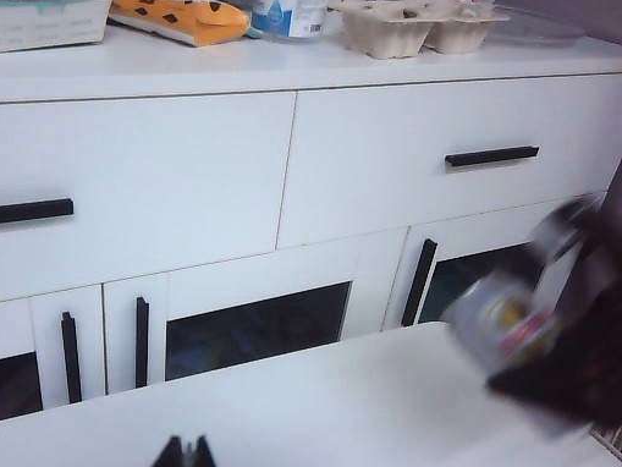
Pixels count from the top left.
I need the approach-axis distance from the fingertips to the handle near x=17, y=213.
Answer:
36.2 cm forward.
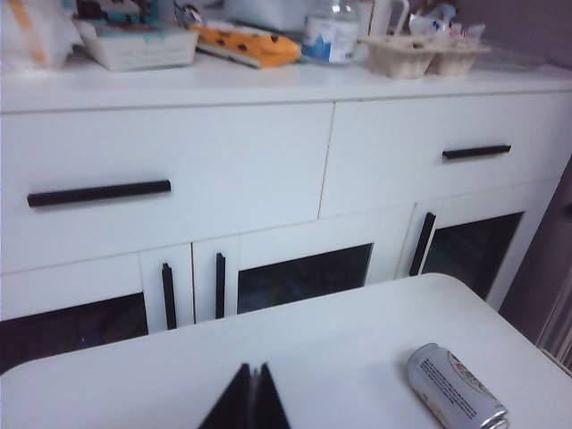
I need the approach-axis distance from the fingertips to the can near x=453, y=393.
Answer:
24.4 cm forward.
